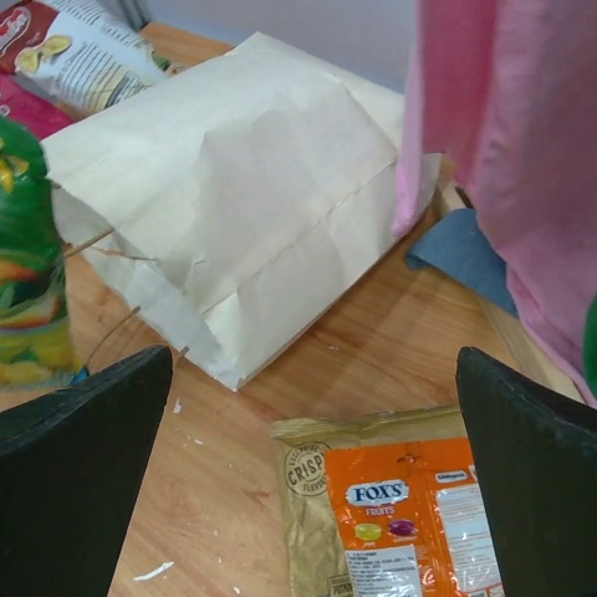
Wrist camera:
Ignoring sideways offset, the bag at pixel x=3, y=307 is ahead of the fingertips along the gripper's axis by 0.03 meters.
The left/right gap between the gripper fingers and the orange packet at pixel x=406, y=500 measures 0.06 meters to the right.
In this image, the bag at pixel x=3, y=307 sits on the gripper's left.
The gap between the jaw tips and the tan packet at pixel x=317, y=566 is about 0.28 meters.
